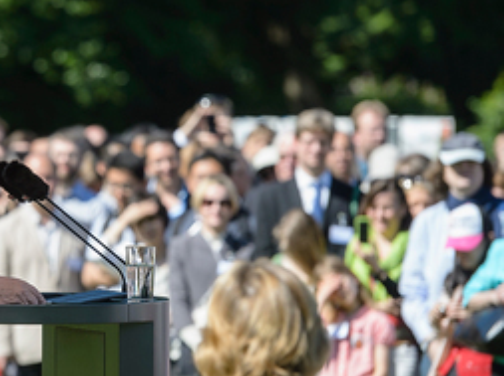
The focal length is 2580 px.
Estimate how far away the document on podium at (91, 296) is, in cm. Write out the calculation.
Edges: (46, 300), (125, 293)
Physical size ≈ 21.8 cm
Apparent size = sqrt((125 - 46)^2 + (300 - 293)^2) = 79 px
Depth = focal length * physical size / apparent size = 2580 * 21.8 / 79 = 711.9 cm
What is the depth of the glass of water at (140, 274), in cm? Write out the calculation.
Edges: (140, 244), (140, 298)
Physical size ≈ 14.7 cm
Apparent size = 298 - 244 = 54 px
Depth = focal length * physical size / apparent size = 2580 * 14.7 / 54 = 702.3 cm
